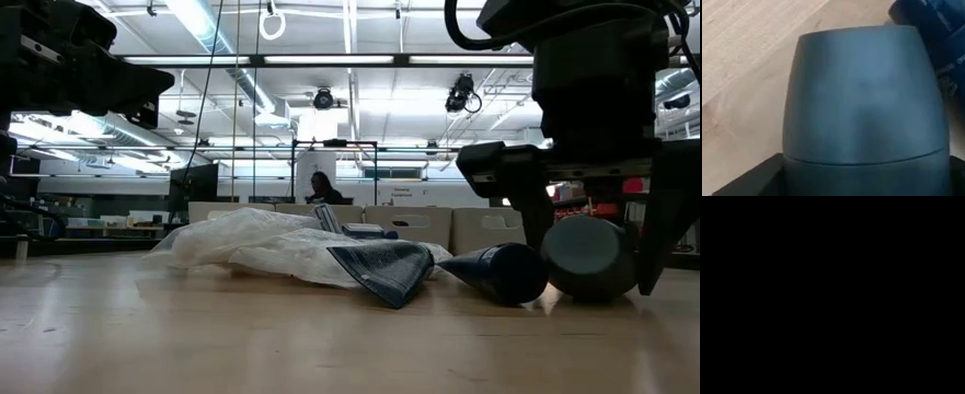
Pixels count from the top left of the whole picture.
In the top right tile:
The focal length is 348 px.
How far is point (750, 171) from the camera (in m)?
0.088
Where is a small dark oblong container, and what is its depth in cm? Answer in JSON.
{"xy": [865, 154], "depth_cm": 7.8}
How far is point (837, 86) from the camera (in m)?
0.082
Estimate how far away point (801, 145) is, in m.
0.085
